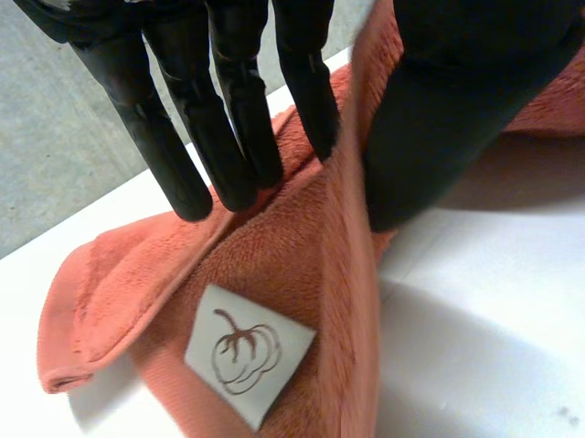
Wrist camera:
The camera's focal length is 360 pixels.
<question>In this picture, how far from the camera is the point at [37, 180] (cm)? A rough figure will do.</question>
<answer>51 cm</answer>
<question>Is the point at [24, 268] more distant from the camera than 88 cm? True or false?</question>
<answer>False</answer>
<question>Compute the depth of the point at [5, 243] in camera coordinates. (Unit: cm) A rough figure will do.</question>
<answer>49 cm</answer>
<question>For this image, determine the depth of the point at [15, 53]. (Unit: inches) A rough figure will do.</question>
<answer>19 in</answer>
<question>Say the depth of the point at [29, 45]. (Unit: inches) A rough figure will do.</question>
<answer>19 in</answer>
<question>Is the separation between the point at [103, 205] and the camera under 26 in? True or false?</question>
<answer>True</answer>
